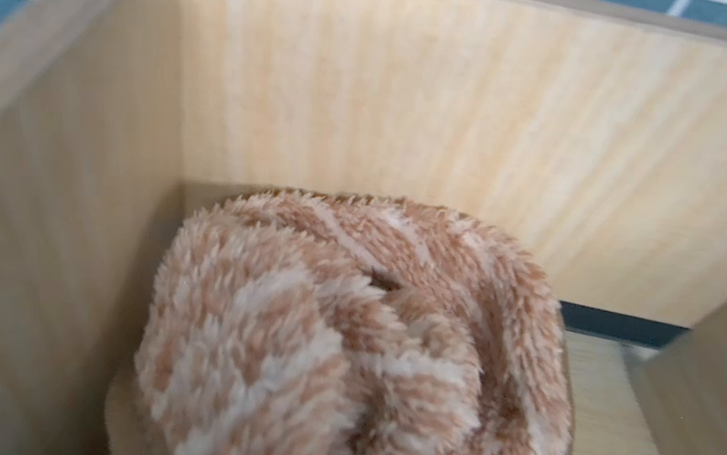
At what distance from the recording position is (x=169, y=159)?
0.12 meters

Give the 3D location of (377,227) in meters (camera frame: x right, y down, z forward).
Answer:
(0.003, 0.000, 0.128)

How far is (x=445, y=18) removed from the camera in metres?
0.10

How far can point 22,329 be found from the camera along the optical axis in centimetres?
6.3

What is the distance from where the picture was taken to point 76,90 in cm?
6.4

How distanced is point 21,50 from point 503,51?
0.10 m

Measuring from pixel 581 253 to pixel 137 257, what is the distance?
0.13 m

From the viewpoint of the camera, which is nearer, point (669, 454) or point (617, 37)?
point (617, 37)

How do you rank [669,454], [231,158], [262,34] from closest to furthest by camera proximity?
1. [262,34]
2. [231,158]
3. [669,454]

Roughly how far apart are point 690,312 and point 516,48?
11.6cm

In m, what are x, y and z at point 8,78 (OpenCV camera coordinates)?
(-0.048, -0.019, 0.052)

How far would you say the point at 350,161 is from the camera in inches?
5.17

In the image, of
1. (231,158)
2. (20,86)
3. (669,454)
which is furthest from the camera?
(669,454)

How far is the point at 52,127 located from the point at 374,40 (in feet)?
0.24

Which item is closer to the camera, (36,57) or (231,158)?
(36,57)

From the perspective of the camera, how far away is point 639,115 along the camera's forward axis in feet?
0.40

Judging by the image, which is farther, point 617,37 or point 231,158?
point 231,158

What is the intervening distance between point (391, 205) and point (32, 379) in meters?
0.10

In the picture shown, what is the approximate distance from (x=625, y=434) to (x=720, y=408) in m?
0.03

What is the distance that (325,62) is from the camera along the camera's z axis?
11.1cm

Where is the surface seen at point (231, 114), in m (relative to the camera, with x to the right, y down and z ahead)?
(-0.038, -0.030, 0.121)

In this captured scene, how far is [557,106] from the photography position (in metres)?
0.12

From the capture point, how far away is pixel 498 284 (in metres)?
0.13
